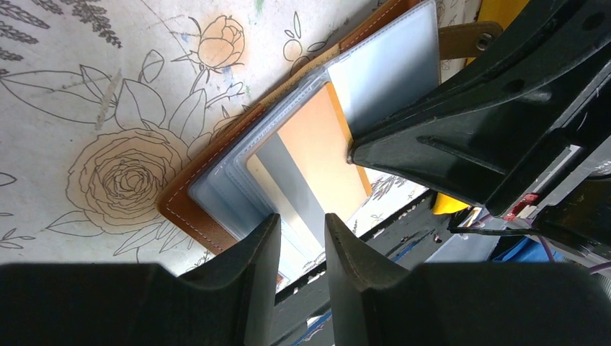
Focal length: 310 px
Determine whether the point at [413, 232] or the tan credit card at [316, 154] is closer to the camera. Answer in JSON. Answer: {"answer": "tan credit card at [316, 154]"}
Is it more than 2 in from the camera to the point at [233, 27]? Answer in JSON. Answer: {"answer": true}
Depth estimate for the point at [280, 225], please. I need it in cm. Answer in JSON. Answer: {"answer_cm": 14.8}
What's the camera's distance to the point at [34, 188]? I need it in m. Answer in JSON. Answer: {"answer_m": 0.090}
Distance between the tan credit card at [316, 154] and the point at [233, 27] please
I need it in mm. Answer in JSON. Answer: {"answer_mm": 67}
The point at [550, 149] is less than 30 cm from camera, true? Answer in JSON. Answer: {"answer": true}
